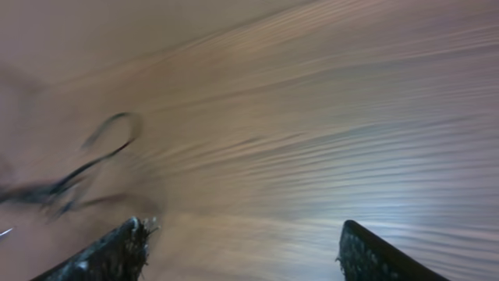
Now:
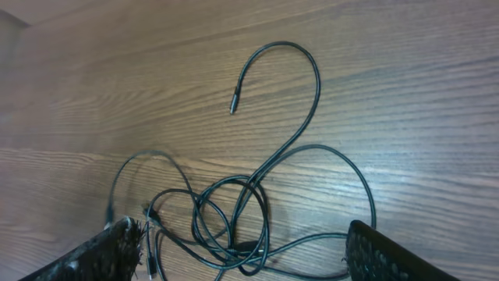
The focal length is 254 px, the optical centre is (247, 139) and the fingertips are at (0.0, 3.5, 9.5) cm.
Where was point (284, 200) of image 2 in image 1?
[285, 256]
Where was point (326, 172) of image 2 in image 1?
[325, 227]
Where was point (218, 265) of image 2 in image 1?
out of view
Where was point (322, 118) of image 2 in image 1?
[318, 173]
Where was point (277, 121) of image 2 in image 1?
[273, 177]
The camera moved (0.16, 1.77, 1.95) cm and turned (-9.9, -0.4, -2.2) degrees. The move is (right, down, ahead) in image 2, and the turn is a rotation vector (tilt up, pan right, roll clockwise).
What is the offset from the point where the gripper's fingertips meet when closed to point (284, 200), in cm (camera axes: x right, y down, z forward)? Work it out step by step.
In image 1: (285, 256)
Lens distortion: small
Corrected for the turn = (285, 256) rotated by (9.9, 0.4, 2.2) degrees = (281, 208)
Shift in y = 208 - 200 = 8 px, too small to triangulate
Estimated depth ~ 31.1 cm
Right of the camera = (x - centre x) * depth / focal length = (284 - 247) * 31.1 / 254 = 4.5 cm
Down from the camera = (y - centre y) * depth / focal length = (200 - 139) * 31.1 / 254 = 7.5 cm
Offset = (right, down, depth) - fingertips = (4.5, 7.5, 31.1) - (0.0, 3.5, 9.5) = (4.5, 4.0, 21.6) cm
Between the fingers? no
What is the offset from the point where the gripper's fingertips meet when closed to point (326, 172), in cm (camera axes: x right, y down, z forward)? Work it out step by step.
In image 1: (325, 227)
Lens distortion: small, but the point shifts too little to triangulate reliably
Estimated depth ~ 29.7 cm
Right of the camera = (x - centre x) * depth / focal length = (326 - 247) * 29.7 / 254 = 9.2 cm
Down from the camera = (y - centre y) * depth / focal length = (172 - 139) * 29.7 / 254 = 3.9 cm
Offset = (right, down, depth) - fingertips = (9.2, 3.9, 29.7) - (0.0, 3.5, 9.5) = (9.2, 0.4, 20.2) cm
Between the fingers? no
